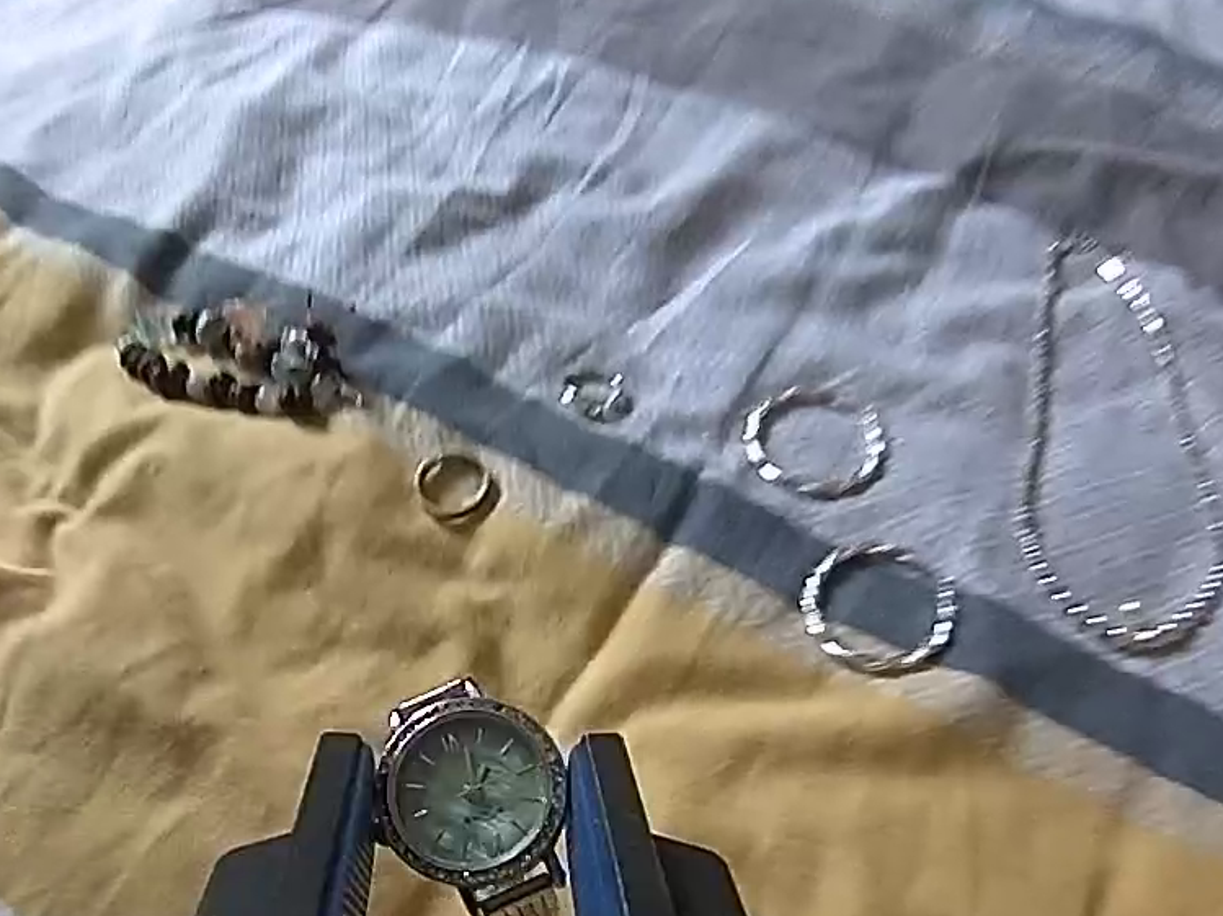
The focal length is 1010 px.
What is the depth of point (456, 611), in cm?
25.4
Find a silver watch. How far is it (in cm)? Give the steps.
Position in the image: (474, 805)
Edge pixels: (468, 911), (476, 683)
Size in pixels = sqrt((476 - 468)^2 + (911 - 683)^2) = 228 px
True size: about 2.9 cm
Distance = focal length * true size / size in pixels = 1010 * 2.9 / 228 = 12.8 cm
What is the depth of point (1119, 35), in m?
0.440
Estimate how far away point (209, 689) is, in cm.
23.9
